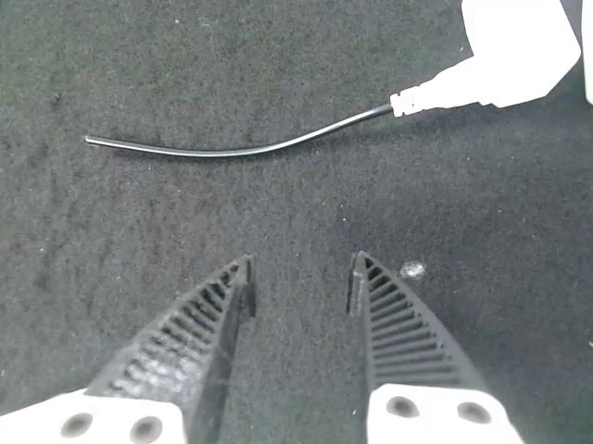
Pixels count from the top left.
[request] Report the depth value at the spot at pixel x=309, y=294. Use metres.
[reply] Roughly 0.161m.
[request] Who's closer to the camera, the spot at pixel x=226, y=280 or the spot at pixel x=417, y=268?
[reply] The spot at pixel x=226, y=280.
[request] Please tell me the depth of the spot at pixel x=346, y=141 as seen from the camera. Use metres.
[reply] Roughly 0.168m.
